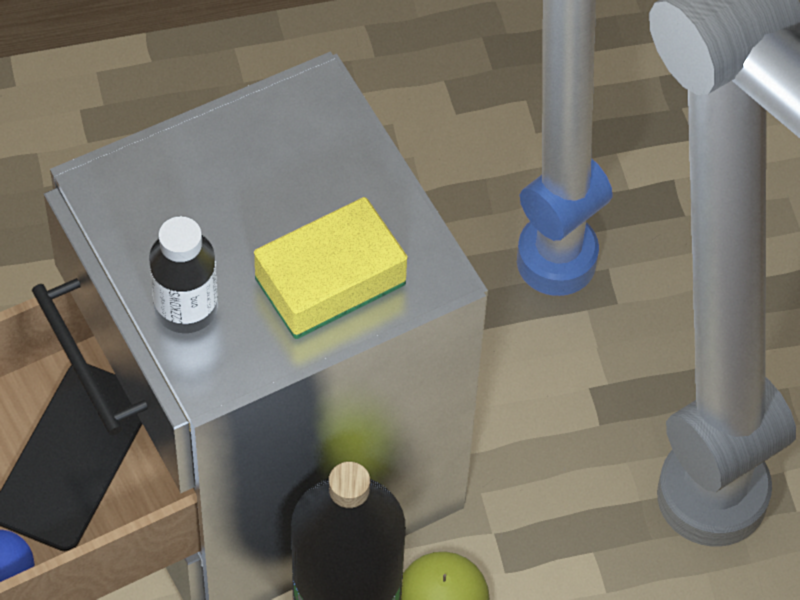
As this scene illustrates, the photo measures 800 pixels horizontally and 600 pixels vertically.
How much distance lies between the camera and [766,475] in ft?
7.620

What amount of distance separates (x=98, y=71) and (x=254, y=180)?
0.533 metres

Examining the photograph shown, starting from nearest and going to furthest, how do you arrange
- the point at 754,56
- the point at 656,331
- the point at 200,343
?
the point at 754,56 < the point at 200,343 < the point at 656,331

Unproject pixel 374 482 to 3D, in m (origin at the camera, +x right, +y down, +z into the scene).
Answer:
(-0.020, 0.140, 2.071)

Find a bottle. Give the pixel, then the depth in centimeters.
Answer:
(183, 277), 194.1 centimeters

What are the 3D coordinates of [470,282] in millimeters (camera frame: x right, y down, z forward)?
(53, -13, 2033)

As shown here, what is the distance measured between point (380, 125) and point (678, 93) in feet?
1.787

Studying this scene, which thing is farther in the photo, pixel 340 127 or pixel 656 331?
pixel 656 331

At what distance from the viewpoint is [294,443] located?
81.40 inches

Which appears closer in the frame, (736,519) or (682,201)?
(736,519)

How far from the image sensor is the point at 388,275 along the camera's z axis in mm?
2001

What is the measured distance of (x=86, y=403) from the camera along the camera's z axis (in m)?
2.226

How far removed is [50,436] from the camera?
87.00 inches

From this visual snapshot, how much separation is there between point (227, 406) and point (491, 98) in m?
0.678

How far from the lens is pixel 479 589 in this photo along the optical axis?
223.2 cm

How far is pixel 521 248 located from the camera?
2.435m

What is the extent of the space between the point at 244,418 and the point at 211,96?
629 mm

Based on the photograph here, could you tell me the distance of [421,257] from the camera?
204.3cm
